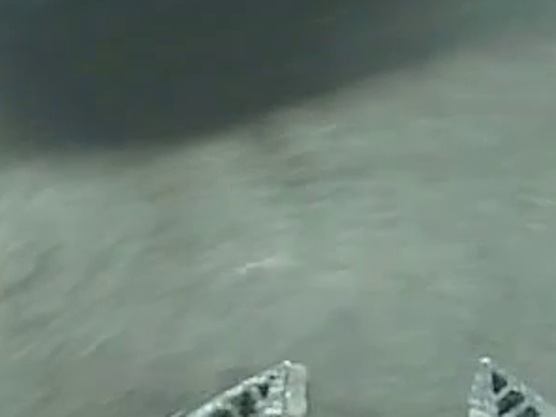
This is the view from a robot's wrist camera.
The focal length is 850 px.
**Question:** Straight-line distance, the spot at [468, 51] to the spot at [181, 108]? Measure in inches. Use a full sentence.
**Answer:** The actual distance between the spot at [468, 51] and the spot at [181, 108] is close to 2.5 inches.

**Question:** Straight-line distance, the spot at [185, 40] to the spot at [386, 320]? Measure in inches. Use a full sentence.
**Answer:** The actual distance between the spot at [185, 40] and the spot at [386, 320] is close to 2.9 inches.

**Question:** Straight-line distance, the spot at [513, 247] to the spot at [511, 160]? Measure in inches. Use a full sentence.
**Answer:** The actual distance between the spot at [513, 247] and the spot at [511, 160] is close to 0.7 inches.

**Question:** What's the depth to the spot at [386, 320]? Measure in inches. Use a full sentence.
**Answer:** In camera coordinates, the spot at [386, 320] has a depth of 6.4 inches.

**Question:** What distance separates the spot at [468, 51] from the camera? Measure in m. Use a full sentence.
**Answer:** In this image, the depth of the spot at [468, 51] is roughly 0.184 metres.

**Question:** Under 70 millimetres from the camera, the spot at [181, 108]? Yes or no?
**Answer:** no

